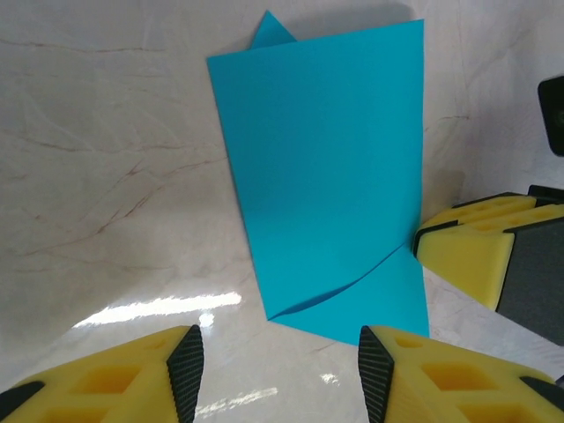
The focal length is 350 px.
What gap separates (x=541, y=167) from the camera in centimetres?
25.9

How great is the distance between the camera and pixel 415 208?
0.586 feet

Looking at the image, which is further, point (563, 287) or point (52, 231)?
point (563, 287)

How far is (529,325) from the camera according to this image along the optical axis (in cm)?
14.6

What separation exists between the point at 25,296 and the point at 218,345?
0.066 meters

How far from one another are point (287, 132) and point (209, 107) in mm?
31

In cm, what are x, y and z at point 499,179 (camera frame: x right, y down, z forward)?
(14.6, -2.2, 22.5)

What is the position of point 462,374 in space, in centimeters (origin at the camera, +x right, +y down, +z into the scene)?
(3.8, 3.3, 7.0)

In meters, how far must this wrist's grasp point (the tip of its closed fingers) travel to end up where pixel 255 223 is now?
0.046

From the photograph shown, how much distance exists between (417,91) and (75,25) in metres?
0.135

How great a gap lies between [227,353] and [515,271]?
0.122 meters

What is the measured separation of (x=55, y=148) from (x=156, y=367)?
0.060m

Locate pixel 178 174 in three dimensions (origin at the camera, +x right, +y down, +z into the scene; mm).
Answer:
(-30, -12, 106)

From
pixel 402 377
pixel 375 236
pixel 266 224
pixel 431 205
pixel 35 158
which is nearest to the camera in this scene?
pixel 402 377

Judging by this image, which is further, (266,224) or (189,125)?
(266,224)

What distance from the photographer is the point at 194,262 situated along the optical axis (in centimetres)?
11.6

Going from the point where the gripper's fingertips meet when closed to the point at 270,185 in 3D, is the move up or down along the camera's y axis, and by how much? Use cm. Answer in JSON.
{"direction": "up", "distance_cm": 4.5}

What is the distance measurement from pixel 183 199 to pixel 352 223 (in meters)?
0.078

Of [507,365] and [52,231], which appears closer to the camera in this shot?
[507,365]

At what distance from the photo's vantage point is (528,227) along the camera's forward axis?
5.50 inches

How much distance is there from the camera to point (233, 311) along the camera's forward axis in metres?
0.131

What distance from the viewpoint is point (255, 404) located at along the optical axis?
150 mm

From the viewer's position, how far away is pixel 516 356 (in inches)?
13.64

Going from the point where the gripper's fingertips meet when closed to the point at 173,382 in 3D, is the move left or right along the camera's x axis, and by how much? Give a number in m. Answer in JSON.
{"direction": "left", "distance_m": 0.022}

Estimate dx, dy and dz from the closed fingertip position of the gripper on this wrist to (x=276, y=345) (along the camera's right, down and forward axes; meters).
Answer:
(-0.001, 0.022, 0.056)

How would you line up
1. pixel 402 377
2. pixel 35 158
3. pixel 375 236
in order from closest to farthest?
pixel 402 377 < pixel 35 158 < pixel 375 236

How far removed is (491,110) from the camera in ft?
0.649
